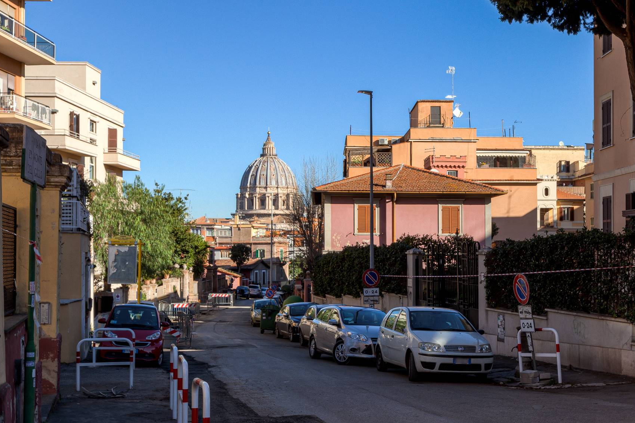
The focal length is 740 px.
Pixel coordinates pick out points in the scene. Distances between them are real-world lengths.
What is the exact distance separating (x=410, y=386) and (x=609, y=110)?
13.2 meters

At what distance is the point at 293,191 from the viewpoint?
59.0 metres

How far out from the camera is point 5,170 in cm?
934

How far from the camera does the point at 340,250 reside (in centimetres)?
4514

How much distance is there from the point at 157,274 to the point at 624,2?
43069 mm

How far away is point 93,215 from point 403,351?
3375 centimetres

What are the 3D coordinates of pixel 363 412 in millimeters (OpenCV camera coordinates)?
(644, 2830, 10449)

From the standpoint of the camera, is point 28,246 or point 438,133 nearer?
point 28,246

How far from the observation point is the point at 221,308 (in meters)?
70.2

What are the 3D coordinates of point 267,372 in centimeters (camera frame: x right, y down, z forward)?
(-108, 353, 1631)

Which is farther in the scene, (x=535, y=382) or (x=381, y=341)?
(x=381, y=341)

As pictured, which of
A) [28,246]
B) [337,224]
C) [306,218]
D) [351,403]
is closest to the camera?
[28,246]

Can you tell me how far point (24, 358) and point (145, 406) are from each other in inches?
115

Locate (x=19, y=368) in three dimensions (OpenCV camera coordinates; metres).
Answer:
(-3.27, 1.72, 8.21)

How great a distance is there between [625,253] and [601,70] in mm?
11283

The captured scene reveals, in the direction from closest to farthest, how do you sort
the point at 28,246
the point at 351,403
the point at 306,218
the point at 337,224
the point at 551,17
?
the point at 28,246
the point at 351,403
the point at 551,17
the point at 337,224
the point at 306,218

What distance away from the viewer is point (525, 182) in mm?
57081

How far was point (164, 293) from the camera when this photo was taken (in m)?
63.5

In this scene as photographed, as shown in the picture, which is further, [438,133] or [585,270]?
[438,133]

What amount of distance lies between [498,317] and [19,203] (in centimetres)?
1068

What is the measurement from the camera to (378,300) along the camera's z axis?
28.8 meters

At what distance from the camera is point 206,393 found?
20.9 feet

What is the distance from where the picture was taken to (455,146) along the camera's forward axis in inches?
2279
